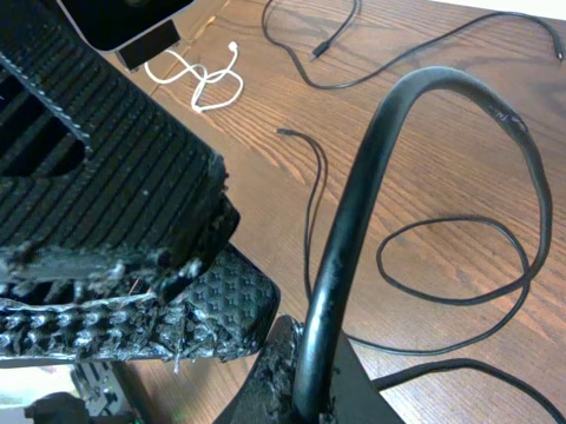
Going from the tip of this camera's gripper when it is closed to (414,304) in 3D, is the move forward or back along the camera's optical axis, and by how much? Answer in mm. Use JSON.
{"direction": "forward", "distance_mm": 318}

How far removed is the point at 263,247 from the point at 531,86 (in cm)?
39.6

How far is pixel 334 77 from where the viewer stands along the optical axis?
611 mm

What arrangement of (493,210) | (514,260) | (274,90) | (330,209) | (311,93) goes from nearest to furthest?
(514,260) → (493,210) → (330,209) → (311,93) → (274,90)

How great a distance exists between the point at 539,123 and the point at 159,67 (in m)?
0.77

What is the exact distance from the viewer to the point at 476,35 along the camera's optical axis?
1.666 ft

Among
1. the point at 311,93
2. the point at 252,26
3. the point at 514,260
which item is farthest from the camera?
the point at 252,26

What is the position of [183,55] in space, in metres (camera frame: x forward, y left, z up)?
(0.876, 0.226, 0.356)

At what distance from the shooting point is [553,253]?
36.5cm

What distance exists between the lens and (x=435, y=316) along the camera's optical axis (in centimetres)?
39.8

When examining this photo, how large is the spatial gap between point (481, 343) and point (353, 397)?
37.5 centimetres

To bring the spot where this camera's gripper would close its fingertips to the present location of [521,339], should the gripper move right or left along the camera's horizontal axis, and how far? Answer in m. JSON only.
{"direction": "right", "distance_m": 0.223}

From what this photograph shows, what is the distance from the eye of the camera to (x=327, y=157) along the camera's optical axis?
1.816 ft

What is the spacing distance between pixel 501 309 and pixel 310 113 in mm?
386

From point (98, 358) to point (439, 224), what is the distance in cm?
41.6

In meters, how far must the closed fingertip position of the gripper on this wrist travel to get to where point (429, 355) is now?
0.34

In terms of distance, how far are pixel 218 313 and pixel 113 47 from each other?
0.311ft

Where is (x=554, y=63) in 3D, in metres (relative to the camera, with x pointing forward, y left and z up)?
(0.439, -0.325, 0.178)

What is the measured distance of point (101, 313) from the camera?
0.08m

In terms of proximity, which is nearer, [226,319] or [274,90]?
[226,319]

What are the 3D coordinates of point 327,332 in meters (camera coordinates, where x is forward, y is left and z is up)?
(0.064, -0.007, -0.020)

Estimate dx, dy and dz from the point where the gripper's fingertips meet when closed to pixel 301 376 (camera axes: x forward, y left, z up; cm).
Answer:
(-3.2, 0.1, 0.7)

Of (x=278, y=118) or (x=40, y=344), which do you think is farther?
(x=278, y=118)

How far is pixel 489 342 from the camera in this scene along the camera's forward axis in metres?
0.36

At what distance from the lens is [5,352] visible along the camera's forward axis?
0.08 m

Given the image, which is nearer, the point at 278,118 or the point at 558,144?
the point at 558,144

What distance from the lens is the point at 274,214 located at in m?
0.56
